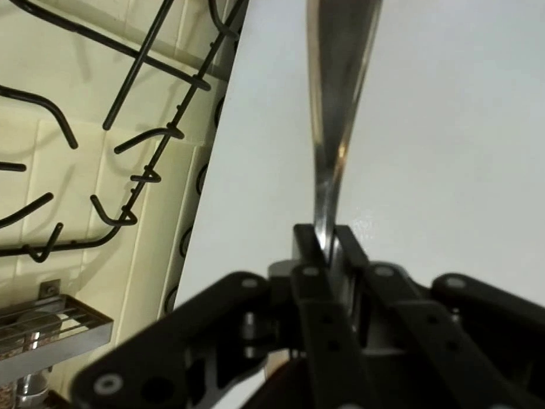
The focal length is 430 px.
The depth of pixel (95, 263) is 51.0 cm.
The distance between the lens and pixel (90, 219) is 48.0 cm.
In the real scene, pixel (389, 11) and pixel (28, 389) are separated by 53.5 cm, point to point.
